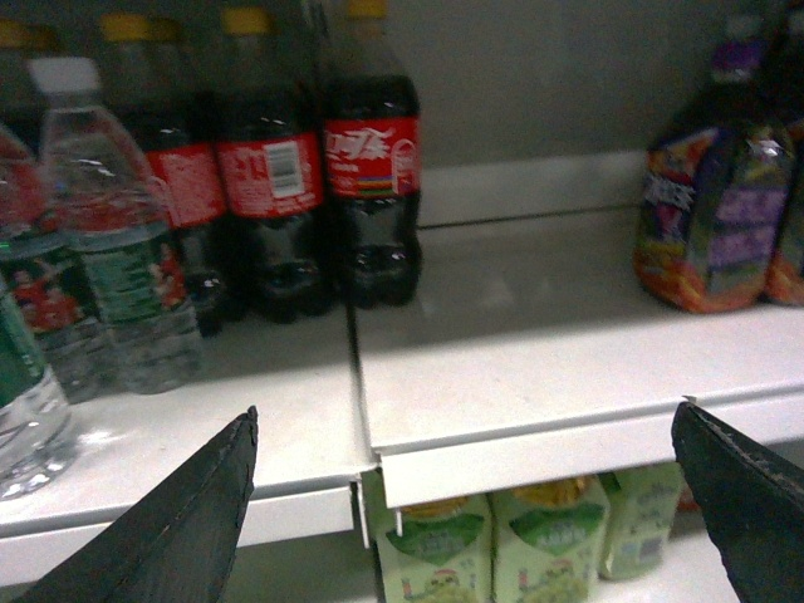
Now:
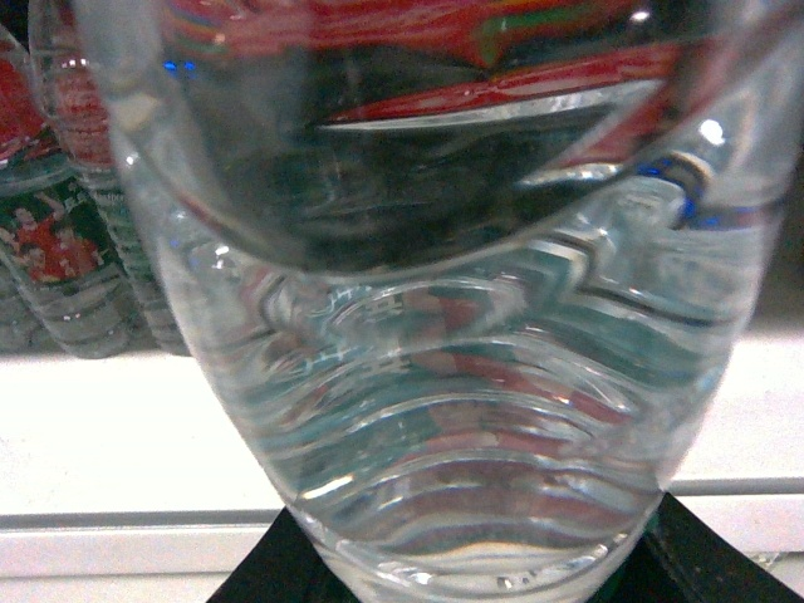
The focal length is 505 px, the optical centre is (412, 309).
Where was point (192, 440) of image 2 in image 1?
[166, 453]
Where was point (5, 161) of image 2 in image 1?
[11, 234]
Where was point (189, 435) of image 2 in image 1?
[162, 451]
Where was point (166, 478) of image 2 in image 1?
[145, 482]
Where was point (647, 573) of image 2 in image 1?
on the gripper
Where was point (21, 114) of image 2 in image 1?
[27, 199]
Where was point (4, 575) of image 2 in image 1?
out of view
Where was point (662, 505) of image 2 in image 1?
on the gripper
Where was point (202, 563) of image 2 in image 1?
hidden
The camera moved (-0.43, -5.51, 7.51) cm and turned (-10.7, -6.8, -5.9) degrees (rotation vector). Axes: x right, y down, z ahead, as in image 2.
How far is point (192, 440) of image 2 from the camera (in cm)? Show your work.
Same point in image 1: (166, 453)
Lens distortion: small
With the camera's turn undone = (166, 453) rotated by (10.7, 6.8, 5.9) degrees = (235, 330)
Parallax in y = 330 - 440 = -110 px
Pixels from centre = 330 - 309 = 21 px
Depth = (focal length * move down - pixels from centre * move ahead) / parallax = (505 * (-5.51) - 21 * 7.51) / (-110) = (-2782.55 - 157.71) / (-110) = -2940.26 / (-110) = 26.7 cm
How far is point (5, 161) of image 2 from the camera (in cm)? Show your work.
Same point in image 1: (11, 234)
Lens distortion: small
With the camera's turn undone = (11, 234) rotated by (10.7, 6.8, 5.9) degrees = (97, 107)
Parallax in x = 97 - 5 = 92 px
Pixels from centre = 97 - 412 = -315 px
Depth = (focal length * move right - pixels from centre * move ahead) / parallax = (505 * (-0.43) - (-315) * 7.51) / 92 = (-217.15 - (-2365.65)) / 92 = 2148.5 / 92 = 23.4 cm
